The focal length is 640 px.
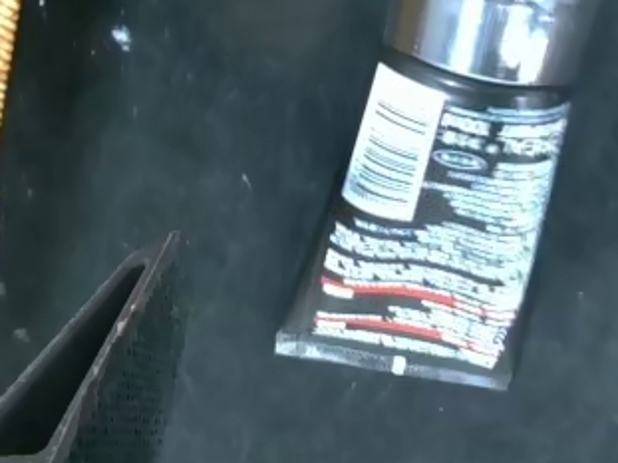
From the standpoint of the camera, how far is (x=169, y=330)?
0.11 meters

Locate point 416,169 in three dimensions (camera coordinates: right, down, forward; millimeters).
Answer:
(26, -15, 155)

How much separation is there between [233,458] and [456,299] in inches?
3.94

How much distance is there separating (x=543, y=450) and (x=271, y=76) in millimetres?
150

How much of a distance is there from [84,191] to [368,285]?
91 mm

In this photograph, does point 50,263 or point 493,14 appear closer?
point 493,14

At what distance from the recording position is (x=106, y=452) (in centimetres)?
8.6

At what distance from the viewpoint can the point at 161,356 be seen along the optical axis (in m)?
0.11

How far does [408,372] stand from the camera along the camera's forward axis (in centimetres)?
20.1

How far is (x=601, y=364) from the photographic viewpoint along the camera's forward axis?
7.75 inches

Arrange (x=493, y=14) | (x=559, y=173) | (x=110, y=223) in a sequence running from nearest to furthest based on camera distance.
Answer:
(x=493, y=14) → (x=559, y=173) → (x=110, y=223)

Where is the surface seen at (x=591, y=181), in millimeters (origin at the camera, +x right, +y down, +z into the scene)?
(83, -15, 182)

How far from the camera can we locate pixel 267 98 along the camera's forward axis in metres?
0.19

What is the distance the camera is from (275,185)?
0.19 metres

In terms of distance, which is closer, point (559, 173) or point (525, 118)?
point (525, 118)

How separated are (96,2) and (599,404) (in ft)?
0.64

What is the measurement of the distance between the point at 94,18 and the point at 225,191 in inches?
2.31

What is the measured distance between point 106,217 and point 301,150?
0.06m

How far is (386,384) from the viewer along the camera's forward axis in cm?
20.8

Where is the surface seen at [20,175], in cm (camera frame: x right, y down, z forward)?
(-8.6, -1.6, 20.3)

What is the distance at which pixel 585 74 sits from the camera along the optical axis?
17.4 cm

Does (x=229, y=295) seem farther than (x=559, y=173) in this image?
Yes

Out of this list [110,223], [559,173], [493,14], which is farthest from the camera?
[110,223]
